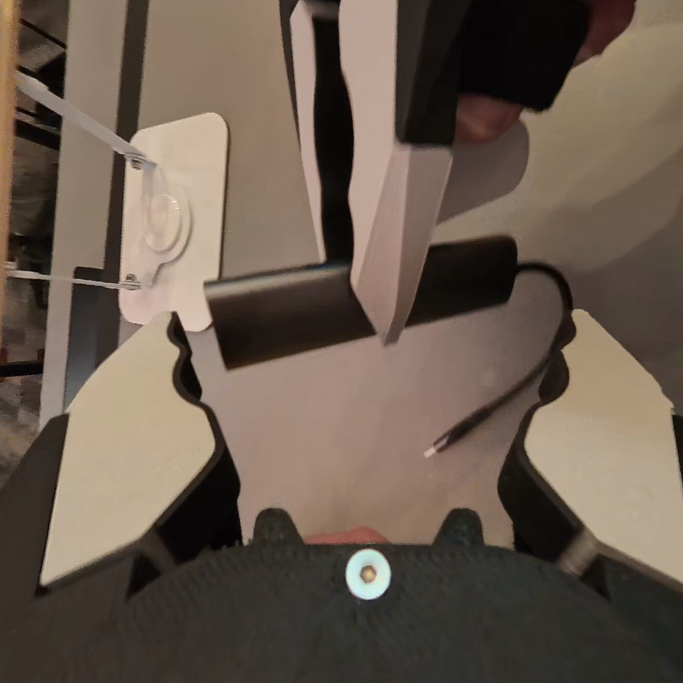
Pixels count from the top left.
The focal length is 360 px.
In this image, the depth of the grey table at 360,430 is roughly 298 mm.
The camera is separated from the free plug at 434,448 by 263 mm.
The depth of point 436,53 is 61 mm.
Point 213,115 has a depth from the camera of 369 mm.
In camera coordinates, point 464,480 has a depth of 254 mm.
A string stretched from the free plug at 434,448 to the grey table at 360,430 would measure 63 mm.
